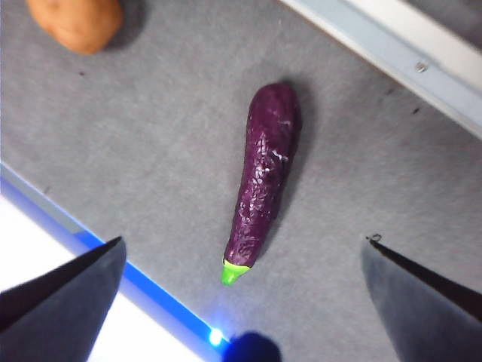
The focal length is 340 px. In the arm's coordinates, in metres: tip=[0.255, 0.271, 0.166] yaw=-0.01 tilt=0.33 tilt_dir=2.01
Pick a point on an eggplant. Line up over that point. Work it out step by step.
Eggplant: at (263, 173)
Going straight down, the gripper lands at: (270, 199)
Gap right in the image ~ -0.005 m
Gap up in the image ~ 0.022 m
Image right, in the arm's axes = (cos(yaw), sin(yaw)) = (cos(-0.01), sin(-0.01)) = (1.000, -0.010)
Image up, in the arm's axes = (-sin(yaw), cos(yaw)) = (0.010, 1.000)
Move = gap right * image right + gap up * image up = -0.005 * (1.000, -0.010) + 0.022 * (0.010, 1.000) = (-0.005, 0.022) m
New position = tip + move = (0.255, 0.271) + (-0.005, 0.022) = (0.250, 0.293) m
Distance to move = sqrt((-0.005)**2 + 0.022**2) = 0.023 m
Lined up before the move (within 0.02 m)? 0.023 >= 0.02, so no
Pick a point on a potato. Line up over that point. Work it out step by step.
Potato: at (76, 22)
Going straight down, the gripper lands at: (270, 199)
Gap right in the image ~ -0.140 m
Gap up in the image ~ 0.129 m
Image right, in the arm's axes = (cos(yaw), sin(yaw)) = (cos(-0.01), sin(-0.01)) = (1.000, -0.010)
Image up, in the arm's axes = (-sin(yaw), cos(yaw)) = (0.010, 1.000)
Move = gap right * image right + gap up * image up = -0.140 * (1.000, -0.010) + 0.129 * (0.010, 1.000) = (-0.139, 0.130) m
New position = tip + move = (0.255, 0.271) + (-0.139, 0.130) = (0.116, 0.401) m
Distance to move = sqrt((-0.139)**2 + 0.130**2) = 0.190 m
Lined up before the move (within 0.02 m)? 0.190 >= 0.02, so no
